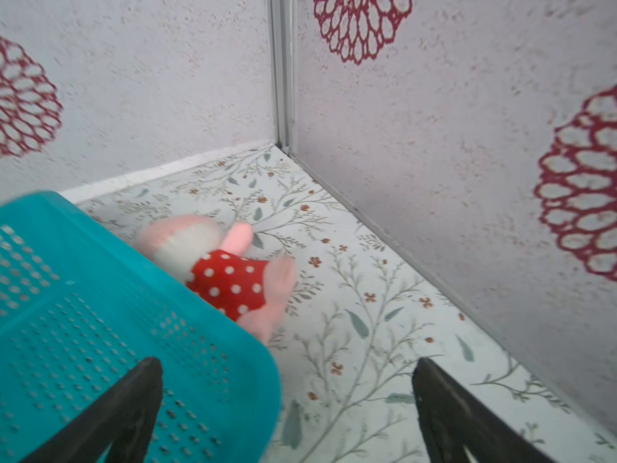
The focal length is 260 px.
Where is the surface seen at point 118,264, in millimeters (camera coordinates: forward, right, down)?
(208, -162, 26)

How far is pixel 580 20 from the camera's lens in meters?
0.201

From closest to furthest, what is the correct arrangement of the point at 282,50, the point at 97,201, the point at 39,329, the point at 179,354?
1. the point at 179,354
2. the point at 39,329
3. the point at 97,201
4. the point at 282,50

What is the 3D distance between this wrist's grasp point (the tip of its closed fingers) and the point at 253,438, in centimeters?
6.5

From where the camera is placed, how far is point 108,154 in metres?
0.445

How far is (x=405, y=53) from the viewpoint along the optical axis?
31.9cm

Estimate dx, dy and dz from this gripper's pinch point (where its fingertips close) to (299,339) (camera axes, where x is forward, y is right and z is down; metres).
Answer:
(0.177, -0.002, 0.057)

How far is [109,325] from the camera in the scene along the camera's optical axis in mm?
272

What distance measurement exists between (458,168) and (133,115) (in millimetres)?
518

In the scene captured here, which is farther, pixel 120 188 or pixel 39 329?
pixel 120 188

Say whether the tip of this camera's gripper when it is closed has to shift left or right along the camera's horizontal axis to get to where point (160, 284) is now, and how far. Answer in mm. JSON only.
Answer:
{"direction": "left", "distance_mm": 104}

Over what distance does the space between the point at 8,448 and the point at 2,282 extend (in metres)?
0.154

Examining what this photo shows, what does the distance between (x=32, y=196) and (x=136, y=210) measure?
14.9 centimetres

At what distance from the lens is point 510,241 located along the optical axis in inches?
11.79

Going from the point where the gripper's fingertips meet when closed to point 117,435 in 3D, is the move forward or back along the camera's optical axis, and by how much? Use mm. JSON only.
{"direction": "back", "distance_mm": 26}

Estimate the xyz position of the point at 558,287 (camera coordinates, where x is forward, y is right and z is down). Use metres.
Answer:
(0.277, 0.246, 0.051)

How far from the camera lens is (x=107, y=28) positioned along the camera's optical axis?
0.359m

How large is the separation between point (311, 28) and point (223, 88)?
19.4cm

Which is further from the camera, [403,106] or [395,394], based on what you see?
[403,106]

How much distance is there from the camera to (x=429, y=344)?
0.276 meters

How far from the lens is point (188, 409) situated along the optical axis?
225 mm

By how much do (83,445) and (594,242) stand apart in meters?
0.352

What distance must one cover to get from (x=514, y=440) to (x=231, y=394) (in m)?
0.183

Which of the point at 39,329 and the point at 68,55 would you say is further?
the point at 68,55

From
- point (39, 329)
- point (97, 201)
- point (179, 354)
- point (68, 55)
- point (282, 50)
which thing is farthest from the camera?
point (282, 50)

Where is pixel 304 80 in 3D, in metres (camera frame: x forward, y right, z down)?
(0.509, -0.010, -0.282)

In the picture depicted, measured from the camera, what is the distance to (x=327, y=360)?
0.851 ft
